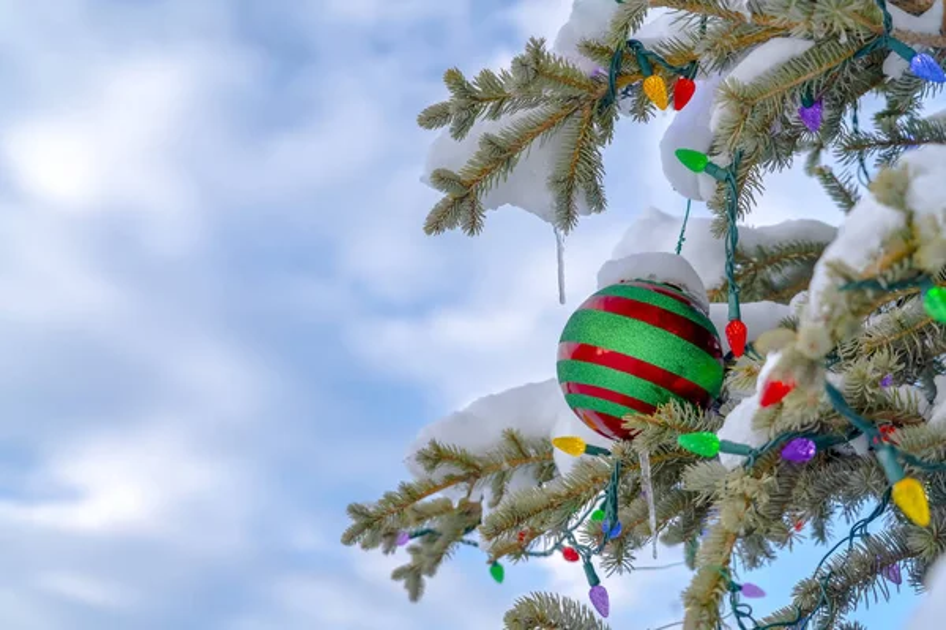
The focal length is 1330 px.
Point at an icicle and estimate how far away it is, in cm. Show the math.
Location: (648, 495)
Edges: (642, 451), (656, 556)
Apparent size = √((656 - 642)² + (556 - 451)²) = 106 px
Physical size ≈ 8.7 cm
Depth = focal length · physical size / apparent size = 1330 · 8.7 / 106 = 109.2 cm
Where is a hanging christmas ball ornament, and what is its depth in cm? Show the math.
Location: (637, 353)
Edges: (560, 383), (713, 326)
Apparent size = √((713 - 560)² + (383 - 326)²) = 163 px
Physical size ≈ 14.2 cm
Depth = focal length · physical size / apparent size = 1330 · 14.2 / 163 = 115.9 cm
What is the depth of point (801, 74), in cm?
108.3
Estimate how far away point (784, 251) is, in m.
1.50
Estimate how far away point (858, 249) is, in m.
0.80
